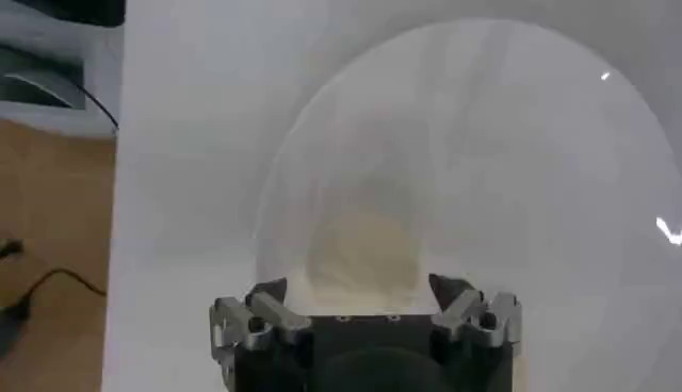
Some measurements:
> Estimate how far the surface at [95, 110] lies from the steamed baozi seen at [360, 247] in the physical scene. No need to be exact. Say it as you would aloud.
seventy-seven centimetres
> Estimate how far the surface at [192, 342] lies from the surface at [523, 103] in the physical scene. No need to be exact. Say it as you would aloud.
twenty-nine centimetres
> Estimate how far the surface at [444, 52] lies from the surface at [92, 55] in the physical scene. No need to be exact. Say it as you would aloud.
seventy-eight centimetres
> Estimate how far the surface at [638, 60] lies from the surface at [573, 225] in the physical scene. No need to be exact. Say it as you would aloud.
thirteen centimetres
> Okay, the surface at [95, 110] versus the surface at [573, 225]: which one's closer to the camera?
the surface at [573, 225]
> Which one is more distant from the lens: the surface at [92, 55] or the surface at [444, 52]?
the surface at [92, 55]
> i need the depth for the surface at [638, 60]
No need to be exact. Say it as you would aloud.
twenty-six centimetres
